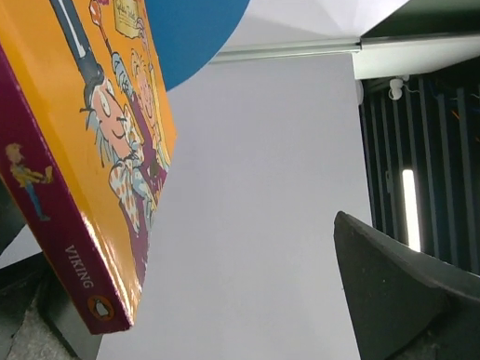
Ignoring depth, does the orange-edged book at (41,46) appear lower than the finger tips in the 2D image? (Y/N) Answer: N
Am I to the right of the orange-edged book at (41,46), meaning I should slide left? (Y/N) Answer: Y
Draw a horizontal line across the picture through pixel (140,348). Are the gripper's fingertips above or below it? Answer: above
